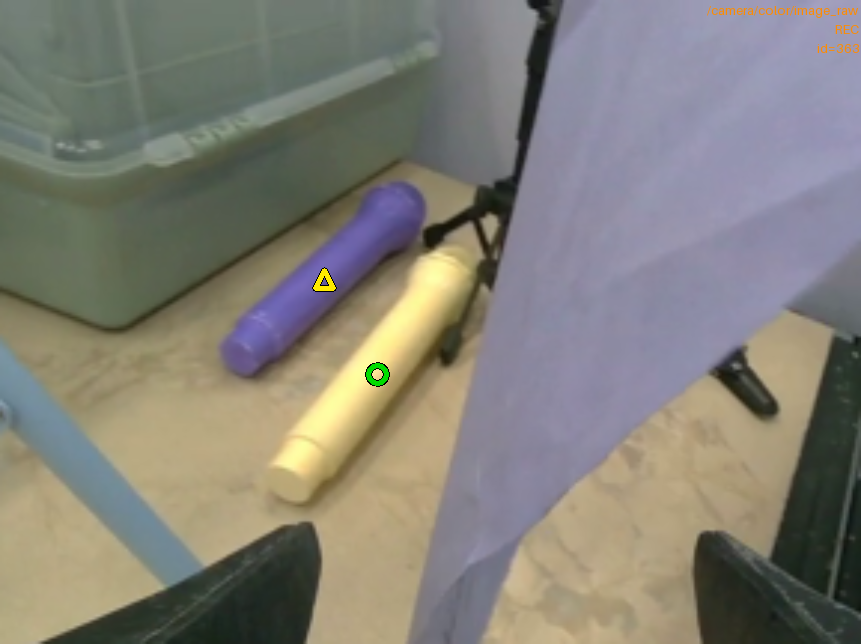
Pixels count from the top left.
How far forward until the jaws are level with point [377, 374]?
roughly 0.221 m
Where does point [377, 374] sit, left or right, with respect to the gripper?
left
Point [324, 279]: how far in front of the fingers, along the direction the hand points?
roughly 0.314 m
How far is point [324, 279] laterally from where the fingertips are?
left by 0.134 m
